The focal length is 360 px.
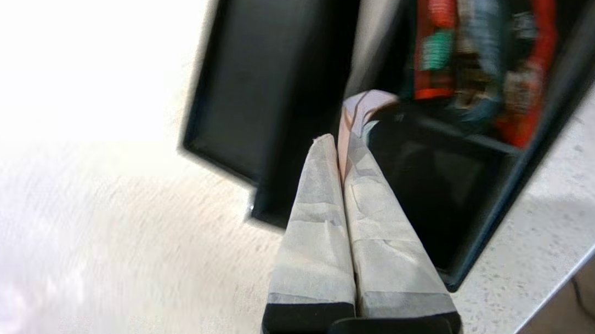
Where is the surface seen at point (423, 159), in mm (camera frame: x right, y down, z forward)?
(81, -5, 229)

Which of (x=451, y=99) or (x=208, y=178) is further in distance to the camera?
(x=208, y=178)

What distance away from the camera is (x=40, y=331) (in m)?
0.501

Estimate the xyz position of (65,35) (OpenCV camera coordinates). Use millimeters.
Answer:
(-229, -130, 354)

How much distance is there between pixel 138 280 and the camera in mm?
402

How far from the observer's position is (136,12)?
31.6 cm

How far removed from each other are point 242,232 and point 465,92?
23.3 cm

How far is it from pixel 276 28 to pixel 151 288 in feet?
1.016

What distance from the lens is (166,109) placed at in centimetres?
33.0

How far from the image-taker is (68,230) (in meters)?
0.427

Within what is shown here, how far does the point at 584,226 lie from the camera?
8.92 inches

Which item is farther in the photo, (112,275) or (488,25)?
(112,275)

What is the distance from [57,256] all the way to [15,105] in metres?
0.187

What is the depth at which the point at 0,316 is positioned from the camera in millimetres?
533

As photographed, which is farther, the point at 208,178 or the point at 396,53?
the point at 208,178

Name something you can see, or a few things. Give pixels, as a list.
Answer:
- small pink sachet [362, 109]

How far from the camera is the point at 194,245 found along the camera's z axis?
358mm

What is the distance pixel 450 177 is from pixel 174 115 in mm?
240
